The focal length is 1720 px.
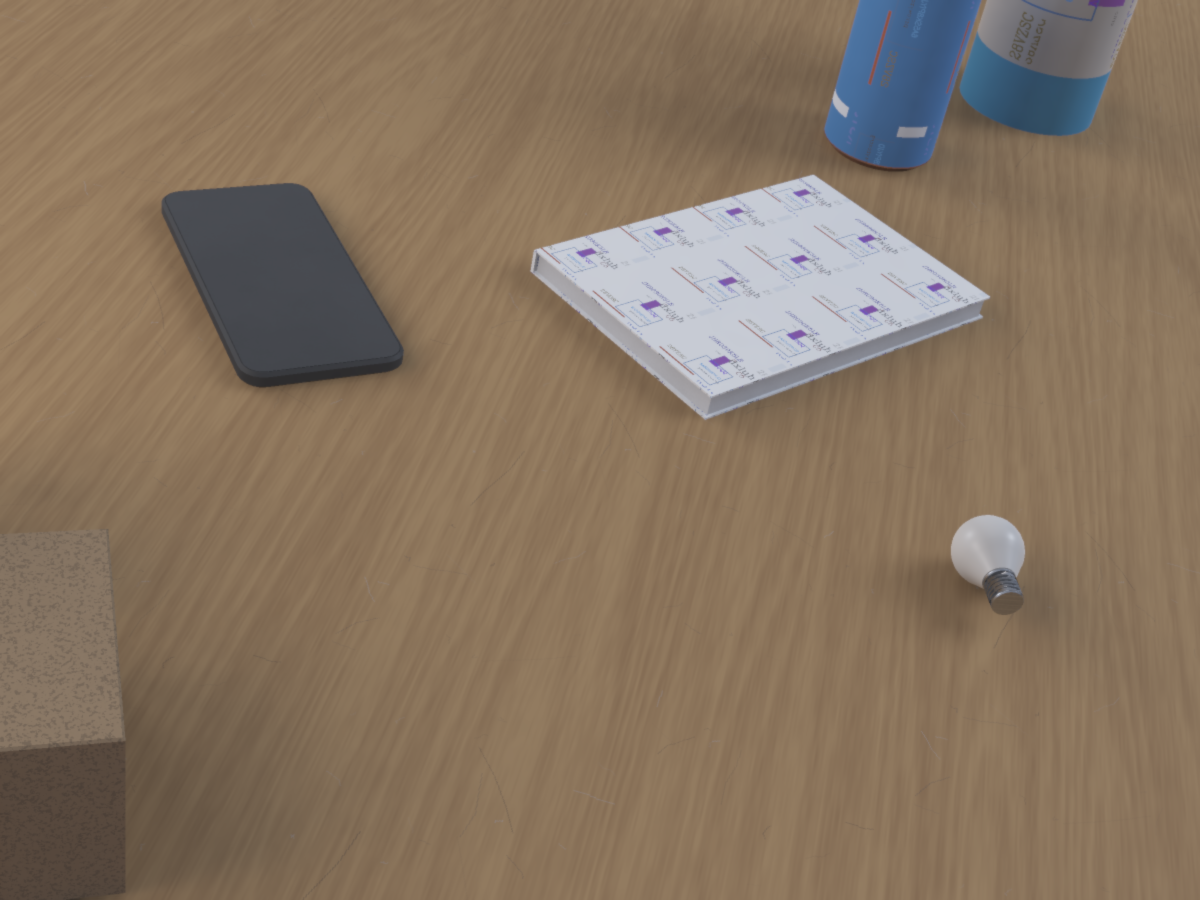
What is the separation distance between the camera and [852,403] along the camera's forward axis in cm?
81.8

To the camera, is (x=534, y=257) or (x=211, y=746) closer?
(x=211, y=746)

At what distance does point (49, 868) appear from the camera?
52.0cm

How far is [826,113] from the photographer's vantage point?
1.06 m

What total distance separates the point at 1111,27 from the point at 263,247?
551 millimetres

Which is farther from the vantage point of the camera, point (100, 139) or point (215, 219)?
point (100, 139)

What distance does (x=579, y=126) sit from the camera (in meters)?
0.99

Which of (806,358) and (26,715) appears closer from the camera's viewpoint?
(26,715)

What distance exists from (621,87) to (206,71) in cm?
24.6

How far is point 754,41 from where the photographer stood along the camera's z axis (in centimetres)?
113.0

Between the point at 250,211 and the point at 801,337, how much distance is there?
277 millimetres

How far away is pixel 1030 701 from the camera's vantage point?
0.68 metres

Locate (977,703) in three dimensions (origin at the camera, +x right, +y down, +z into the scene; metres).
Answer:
(0.147, 0.099, 0.670)

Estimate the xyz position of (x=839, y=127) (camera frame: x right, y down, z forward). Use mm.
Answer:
(141, -189, 1011)

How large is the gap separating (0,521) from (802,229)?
1.467ft

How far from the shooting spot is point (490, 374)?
2.583 ft

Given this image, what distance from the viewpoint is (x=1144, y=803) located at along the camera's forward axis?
64.2 cm
